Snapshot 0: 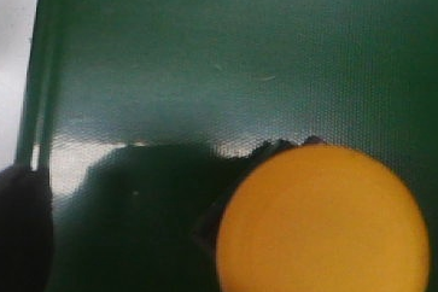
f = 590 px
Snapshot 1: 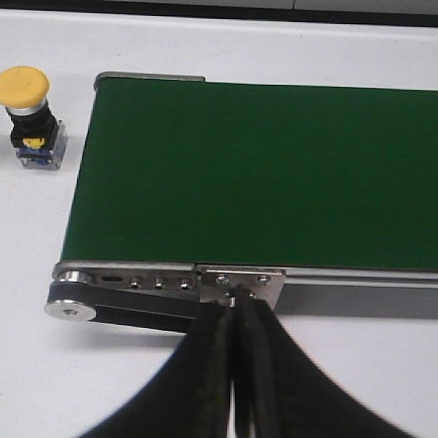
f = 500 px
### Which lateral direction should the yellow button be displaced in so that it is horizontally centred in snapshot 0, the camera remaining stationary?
left

